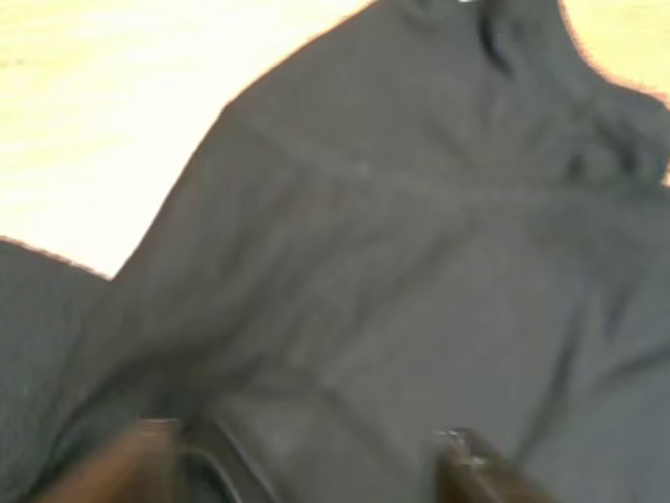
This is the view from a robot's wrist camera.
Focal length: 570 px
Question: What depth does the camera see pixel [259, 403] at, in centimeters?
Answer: 20.4

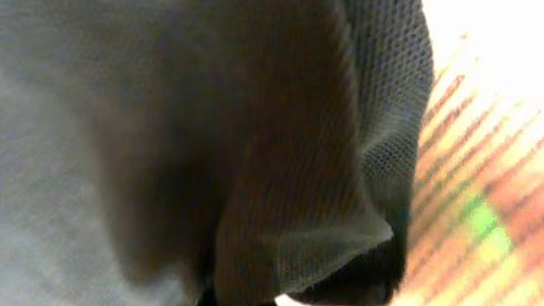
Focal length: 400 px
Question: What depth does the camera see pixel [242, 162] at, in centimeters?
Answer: 7.5

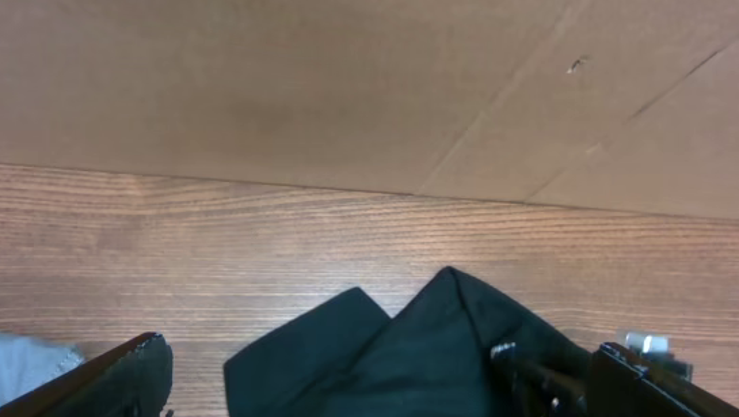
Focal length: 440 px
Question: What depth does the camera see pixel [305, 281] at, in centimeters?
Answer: 44.6

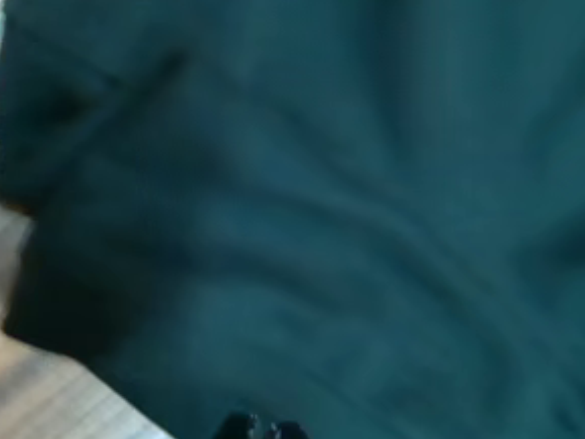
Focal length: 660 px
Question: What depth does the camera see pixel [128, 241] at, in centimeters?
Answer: 15.2

